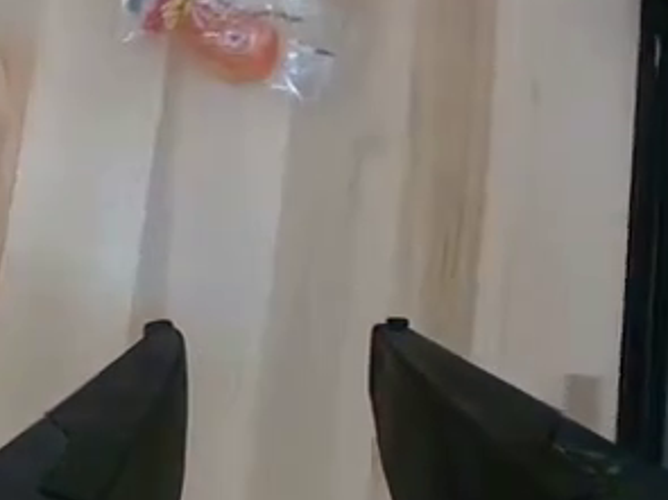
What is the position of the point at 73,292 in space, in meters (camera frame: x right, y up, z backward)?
(-0.084, -0.014, -0.229)

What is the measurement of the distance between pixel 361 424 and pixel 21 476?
0.685 feet

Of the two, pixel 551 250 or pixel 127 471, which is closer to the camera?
pixel 127 471

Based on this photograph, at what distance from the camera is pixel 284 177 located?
0.842ft

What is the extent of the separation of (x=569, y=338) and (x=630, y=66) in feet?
0.367

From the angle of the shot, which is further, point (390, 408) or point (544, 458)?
point (390, 408)

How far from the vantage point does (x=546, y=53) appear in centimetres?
29.8

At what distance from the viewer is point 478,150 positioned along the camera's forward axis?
28.4 centimetres

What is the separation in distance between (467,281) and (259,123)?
9.6 cm

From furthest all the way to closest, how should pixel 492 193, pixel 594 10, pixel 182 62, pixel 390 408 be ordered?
1. pixel 594 10
2. pixel 492 193
3. pixel 182 62
4. pixel 390 408

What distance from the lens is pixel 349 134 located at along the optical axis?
0.874ft

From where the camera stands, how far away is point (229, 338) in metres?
0.246

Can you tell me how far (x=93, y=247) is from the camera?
9.13 inches

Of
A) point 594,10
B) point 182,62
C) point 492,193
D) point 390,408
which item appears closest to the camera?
point 390,408

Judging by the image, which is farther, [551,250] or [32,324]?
[551,250]

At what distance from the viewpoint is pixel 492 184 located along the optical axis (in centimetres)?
28.5

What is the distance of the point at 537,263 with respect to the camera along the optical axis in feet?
0.951

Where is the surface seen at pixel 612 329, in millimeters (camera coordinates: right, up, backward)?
(104, -30, -299)

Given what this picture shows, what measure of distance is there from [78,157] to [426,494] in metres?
0.182

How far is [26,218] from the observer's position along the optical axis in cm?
22.5

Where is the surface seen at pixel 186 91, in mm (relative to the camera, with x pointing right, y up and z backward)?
(-51, 55, -246)

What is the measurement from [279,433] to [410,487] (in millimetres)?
163
